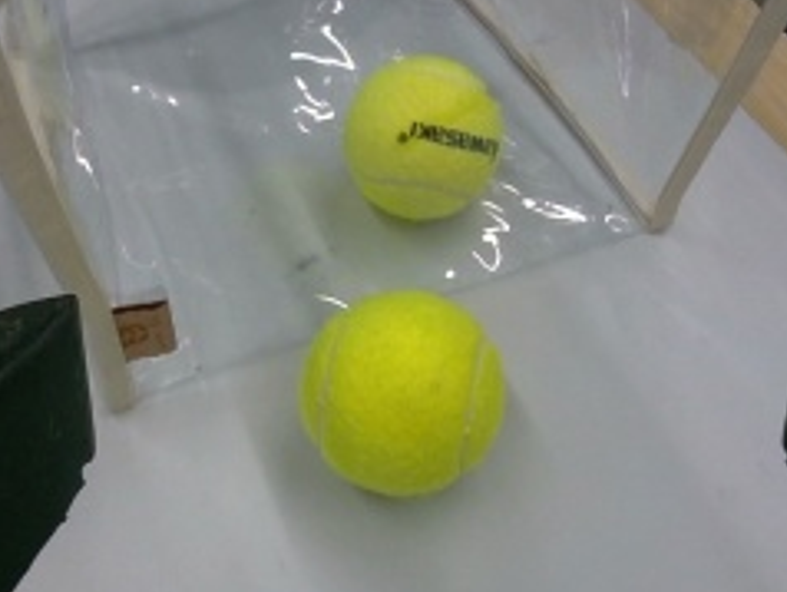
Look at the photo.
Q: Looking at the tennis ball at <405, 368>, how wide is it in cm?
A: 6.1 centimetres
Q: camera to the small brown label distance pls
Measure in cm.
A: 22.6 centimetres
